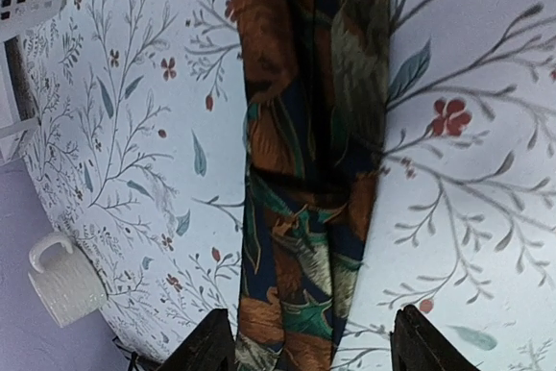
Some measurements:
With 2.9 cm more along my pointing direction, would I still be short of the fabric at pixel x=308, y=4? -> Yes
